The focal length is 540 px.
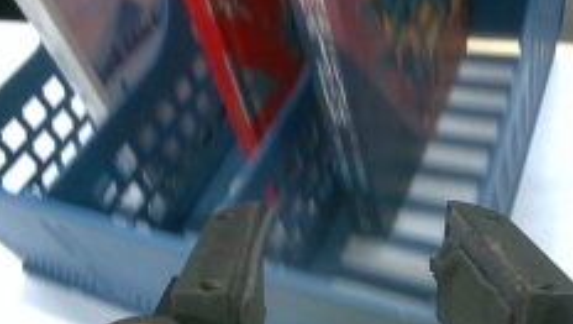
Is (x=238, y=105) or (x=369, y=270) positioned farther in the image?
(x=369, y=270)

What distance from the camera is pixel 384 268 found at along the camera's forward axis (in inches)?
10.17

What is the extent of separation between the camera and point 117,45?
24.9cm

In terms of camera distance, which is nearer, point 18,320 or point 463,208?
point 463,208

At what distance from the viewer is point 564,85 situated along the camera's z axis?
12.34 inches

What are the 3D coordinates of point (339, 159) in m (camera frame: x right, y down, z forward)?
(0.022, -0.001, 0.225)

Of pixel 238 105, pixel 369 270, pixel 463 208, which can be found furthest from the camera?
pixel 369 270

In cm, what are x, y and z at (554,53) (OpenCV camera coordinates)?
(16.0, -6.5, 32.1)

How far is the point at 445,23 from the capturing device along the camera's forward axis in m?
0.292

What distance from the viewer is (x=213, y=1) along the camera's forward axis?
197 mm

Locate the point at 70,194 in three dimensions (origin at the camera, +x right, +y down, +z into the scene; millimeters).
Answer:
(-92, 14, 232)

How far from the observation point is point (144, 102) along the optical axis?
26.3cm

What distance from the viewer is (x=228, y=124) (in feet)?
1.080

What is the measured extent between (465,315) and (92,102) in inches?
8.30

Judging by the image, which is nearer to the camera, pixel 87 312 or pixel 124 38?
pixel 124 38

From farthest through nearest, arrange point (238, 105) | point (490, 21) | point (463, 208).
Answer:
1. point (490, 21)
2. point (238, 105)
3. point (463, 208)

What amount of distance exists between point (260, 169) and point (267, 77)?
1.94 inches

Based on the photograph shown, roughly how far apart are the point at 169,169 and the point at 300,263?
0.088 meters

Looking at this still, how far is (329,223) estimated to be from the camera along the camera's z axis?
27.5 centimetres

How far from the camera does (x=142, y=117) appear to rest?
0.263 m

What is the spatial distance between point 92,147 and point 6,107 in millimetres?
84

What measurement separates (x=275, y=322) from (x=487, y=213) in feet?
0.390

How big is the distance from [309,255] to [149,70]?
0.387 feet
